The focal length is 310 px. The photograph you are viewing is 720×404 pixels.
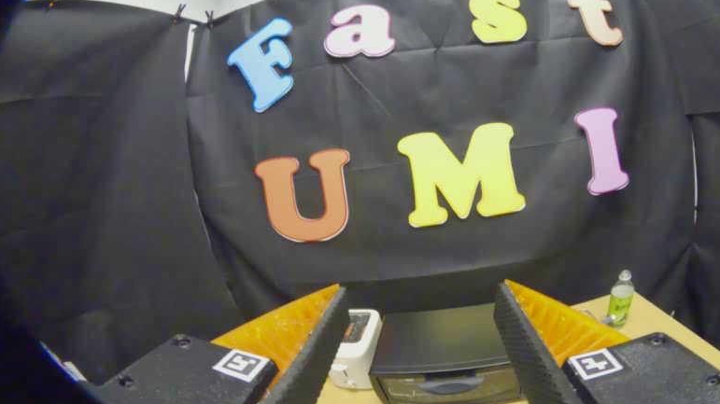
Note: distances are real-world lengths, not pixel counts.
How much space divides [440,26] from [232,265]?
3.838 feet

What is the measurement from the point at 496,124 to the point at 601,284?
72.9cm

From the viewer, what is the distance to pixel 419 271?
868mm

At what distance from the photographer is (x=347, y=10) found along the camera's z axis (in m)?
0.879

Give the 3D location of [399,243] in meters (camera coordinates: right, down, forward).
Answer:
(0.112, 0.142, 0.886)

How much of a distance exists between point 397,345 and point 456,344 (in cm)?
10.6

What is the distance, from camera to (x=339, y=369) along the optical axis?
0.542 metres

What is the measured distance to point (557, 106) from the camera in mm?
770

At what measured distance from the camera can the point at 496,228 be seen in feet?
2.715

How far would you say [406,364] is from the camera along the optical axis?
0.440 meters

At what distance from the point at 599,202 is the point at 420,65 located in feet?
2.510

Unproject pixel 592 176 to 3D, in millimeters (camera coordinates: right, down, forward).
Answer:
(710, -78, 744)

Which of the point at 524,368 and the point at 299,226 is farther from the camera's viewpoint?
the point at 299,226

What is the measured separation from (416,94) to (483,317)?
0.730 metres

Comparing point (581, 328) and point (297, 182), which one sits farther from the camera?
point (297, 182)

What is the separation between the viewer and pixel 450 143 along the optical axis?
860 millimetres

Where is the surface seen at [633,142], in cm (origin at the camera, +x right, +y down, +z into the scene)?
(90.2, -21.6, 70.0)

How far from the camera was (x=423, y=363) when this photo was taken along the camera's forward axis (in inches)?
17.13

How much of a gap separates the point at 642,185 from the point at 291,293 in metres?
1.259

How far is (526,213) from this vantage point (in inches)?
31.76
